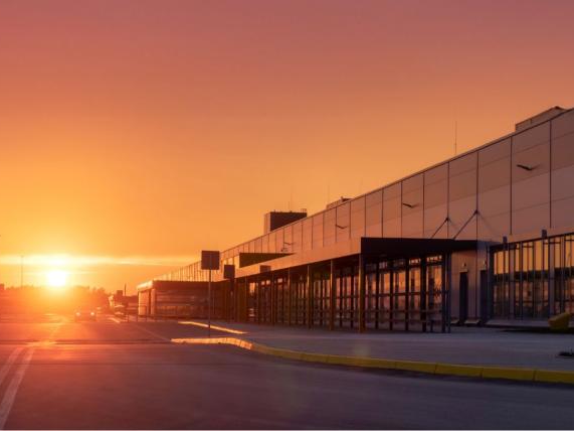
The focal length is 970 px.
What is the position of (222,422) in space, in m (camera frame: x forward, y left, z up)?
(10.11, 0.67, -2.14)

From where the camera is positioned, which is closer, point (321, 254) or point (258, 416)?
point (258, 416)

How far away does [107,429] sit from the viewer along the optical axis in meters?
9.62

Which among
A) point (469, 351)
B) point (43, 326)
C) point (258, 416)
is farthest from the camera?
point (43, 326)

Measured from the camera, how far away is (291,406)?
11.7m

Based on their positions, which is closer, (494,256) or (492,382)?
(492,382)

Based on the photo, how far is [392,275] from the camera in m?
49.7

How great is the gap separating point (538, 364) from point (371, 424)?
26.8 ft

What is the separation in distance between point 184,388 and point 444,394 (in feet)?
12.3

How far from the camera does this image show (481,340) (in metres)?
28.9

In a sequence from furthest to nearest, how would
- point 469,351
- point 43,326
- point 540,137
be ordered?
point 43,326
point 540,137
point 469,351

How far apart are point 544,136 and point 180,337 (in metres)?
19.4

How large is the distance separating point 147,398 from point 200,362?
774 cm

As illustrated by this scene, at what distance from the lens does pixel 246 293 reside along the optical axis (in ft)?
228

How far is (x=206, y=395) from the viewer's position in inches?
513

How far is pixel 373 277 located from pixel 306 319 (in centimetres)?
621

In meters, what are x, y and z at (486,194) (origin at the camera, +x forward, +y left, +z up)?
(48.51, -9.99, 1.03)

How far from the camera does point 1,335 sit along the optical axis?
36317 mm

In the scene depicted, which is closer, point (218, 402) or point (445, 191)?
point (218, 402)

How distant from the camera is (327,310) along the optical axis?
2098 inches

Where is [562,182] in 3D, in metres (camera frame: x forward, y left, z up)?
(41.44, -11.84, 1.41)

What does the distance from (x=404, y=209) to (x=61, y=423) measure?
51.2m

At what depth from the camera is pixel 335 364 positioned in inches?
769
